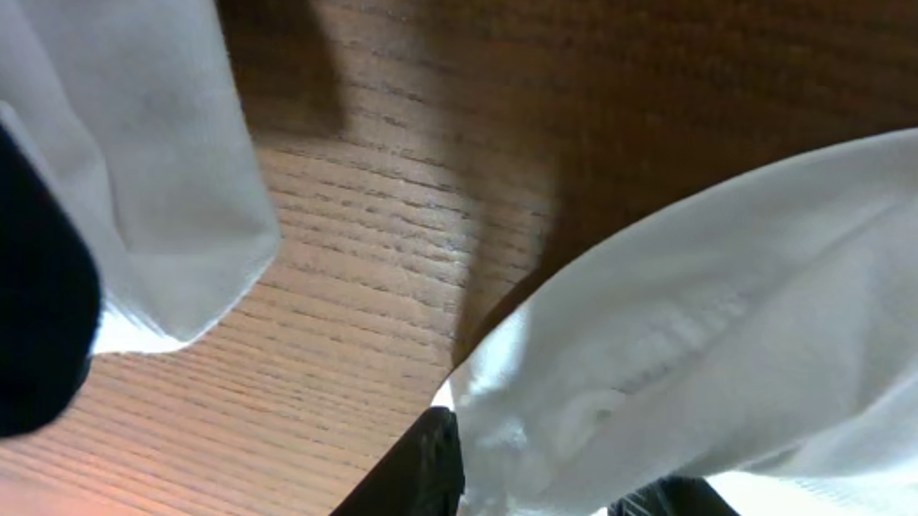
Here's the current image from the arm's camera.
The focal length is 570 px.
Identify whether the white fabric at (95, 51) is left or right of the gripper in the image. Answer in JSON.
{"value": "left"}
